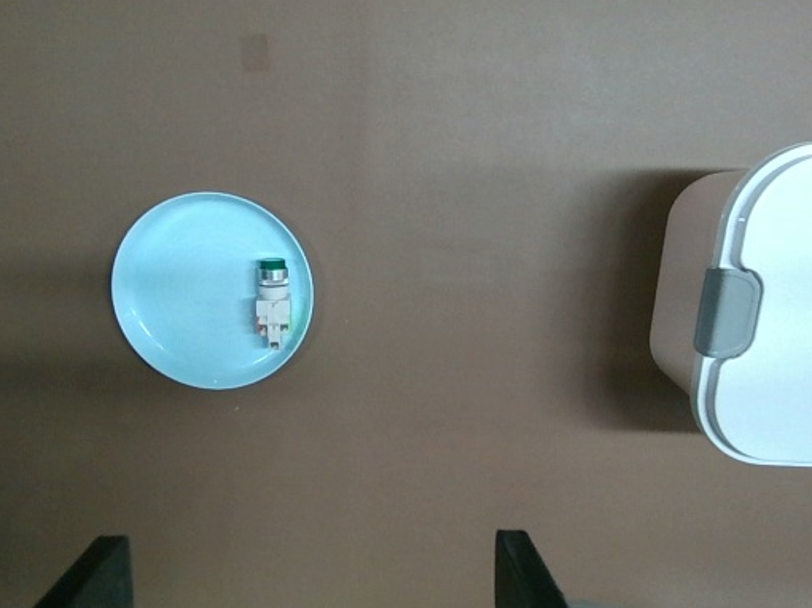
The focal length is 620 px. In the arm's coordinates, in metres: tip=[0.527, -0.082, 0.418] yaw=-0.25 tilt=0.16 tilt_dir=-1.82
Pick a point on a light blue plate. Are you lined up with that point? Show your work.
Light blue plate: at (185, 266)
Where the gripper would land: (343, 266)
Error right in the image ≈ -0.147 m
Error up in the image ≈ 0.004 m
Image right, in the arm's axes = (cos(yaw), sin(yaw)) = (cos(-0.25), sin(-0.25)) = (0.969, -0.247)
Image up, in the arm's axes = (-sin(yaw), cos(yaw)) = (0.247, 0.969)
Move = error right · image right + error up · image up = -0.147 · (0.969, -0.247) + 0.004 · (0.247, 0.969) = (-0.141, 0.040) m
New position = tip + move = (0.527, -0.082) + (-0.141, 0.040) = (0.386, -0.042) m
Length of the move = √((-0.141)² + 0.040²) = 0.147 m
Lined up (within 0.02 m)? 0.147 ≥ 0.02, so no
